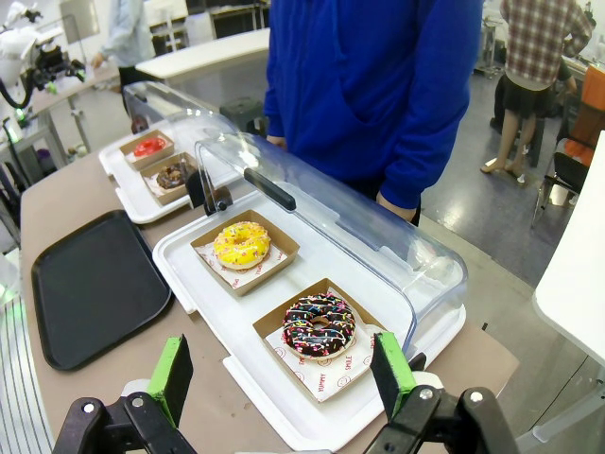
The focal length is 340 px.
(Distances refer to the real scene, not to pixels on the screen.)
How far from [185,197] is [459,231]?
1581 mm

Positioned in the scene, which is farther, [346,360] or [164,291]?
[164,291]

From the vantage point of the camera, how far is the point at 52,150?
69.58 inches

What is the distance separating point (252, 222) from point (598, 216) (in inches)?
32.11

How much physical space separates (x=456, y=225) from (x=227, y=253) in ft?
5.32

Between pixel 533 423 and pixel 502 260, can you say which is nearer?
pixel 533 423

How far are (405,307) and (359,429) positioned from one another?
19.8 centimetres

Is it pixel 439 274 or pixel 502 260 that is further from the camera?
pixel 502 260

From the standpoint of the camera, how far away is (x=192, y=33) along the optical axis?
10.543ft

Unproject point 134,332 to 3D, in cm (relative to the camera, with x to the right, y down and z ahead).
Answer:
(-25.9, 15.1, 46.8)

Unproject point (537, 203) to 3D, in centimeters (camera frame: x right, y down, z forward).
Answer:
(146.7, -18.9, 178.0)

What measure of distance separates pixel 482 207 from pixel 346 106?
5.742 ft

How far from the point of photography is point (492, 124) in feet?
8.95

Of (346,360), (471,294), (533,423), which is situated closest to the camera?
(346,360)

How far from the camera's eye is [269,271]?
525 millimetres

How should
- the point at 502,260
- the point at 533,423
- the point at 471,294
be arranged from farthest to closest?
the point at 502,260, the point at 471,294, the point at 533,423

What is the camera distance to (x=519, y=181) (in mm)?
2050

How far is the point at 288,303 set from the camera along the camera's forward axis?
0.47 meters

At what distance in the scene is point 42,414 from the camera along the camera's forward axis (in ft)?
1.52

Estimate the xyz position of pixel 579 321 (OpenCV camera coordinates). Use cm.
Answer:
(47.2, 14.8, 43.0)

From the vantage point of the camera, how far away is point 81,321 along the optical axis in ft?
1.60

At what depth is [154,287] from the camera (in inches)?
21.12

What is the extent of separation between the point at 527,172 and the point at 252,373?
2550 millimetres
